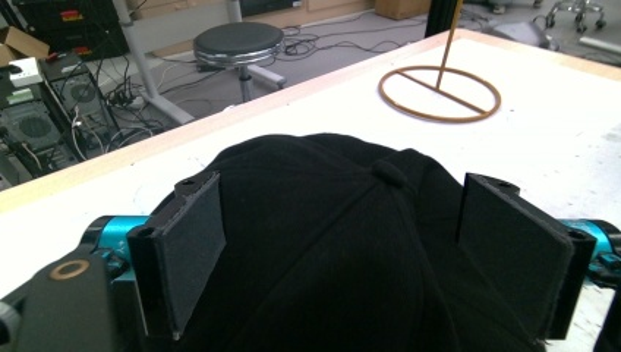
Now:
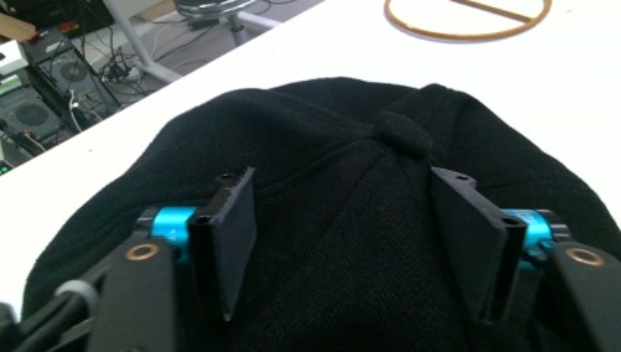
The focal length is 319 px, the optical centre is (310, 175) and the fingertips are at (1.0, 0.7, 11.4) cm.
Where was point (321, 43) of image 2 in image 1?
[326, 106]
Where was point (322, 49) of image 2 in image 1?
[327, 111]
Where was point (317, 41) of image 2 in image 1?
[323, 105]
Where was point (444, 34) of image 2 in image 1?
[421, 113]
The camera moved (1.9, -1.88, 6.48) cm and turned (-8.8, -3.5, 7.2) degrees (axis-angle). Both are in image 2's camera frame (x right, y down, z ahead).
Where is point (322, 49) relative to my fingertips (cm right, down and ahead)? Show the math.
Same point in image 1: (327, 111)
Lens distortion: small
Without the rotation = (327, 111) rotated by (8.8, 3.5, -7.2) degrees = (336, 55)
Disparity in x = 336 - 322 = 14 px
Pixels from centre = 336 - 310 = 26 px
Depth = (focal length * move right - pixels from centre * move ahead) / disparity = (319 * 1.9 - 26 * 6.48) / 14 = (606.1 - 168.48) / 14 = 437.62 / 14 = 31.3 cm
Right of the camera = (x - centre x) * depth / focal length = (322 - 310) * 31.3 / 319 = 1.2 cm
Down from the camera = (y - centre y) * depth / focal length = (49 - 175) * 31.3 / 319 = -12.4 cm
Offset = (right, down, depth) - fingertips = (1.2, -12.4, 31.3) - (1.0, 0.7, 11.4) = (0.2, -13.1, 19.9) cm
Between the fingers? no
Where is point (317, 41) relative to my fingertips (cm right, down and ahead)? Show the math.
Same point in image 1: (323, 105)
Lens distortion: small
Without the rotation = (323, 105) rotated by (8.8, 3.5, -7.2) degrees = (331, 49)
Disparity in x = 331 - 317 = 14 px
Pixels from centre = 331 - 310 = 21 px
Depth = (focal length * move right - pixels from centre * move ahead) / disparity = (319 * 1.9 - 21 * 6.48) / 14 = (606.1 - 136.08) / 14 = 470.02 / 14 = 33.6 cm
Right of the camera = (x - centre x) * depth / focal length = (317 - 310) * 33.6 / 319 = 0.7 cm
Down from the camera = (y - centre y) * depth / focal length = (41 - 175) * 33.6 / 319 = -14.1 cm
Offset = (right, down, depth) - fingertips = (0.7, -14.1, 33.6) - (1.0, 0.7, 11.4) = (-0.3, -14.8, 22.2) cm
Between the fingers? no
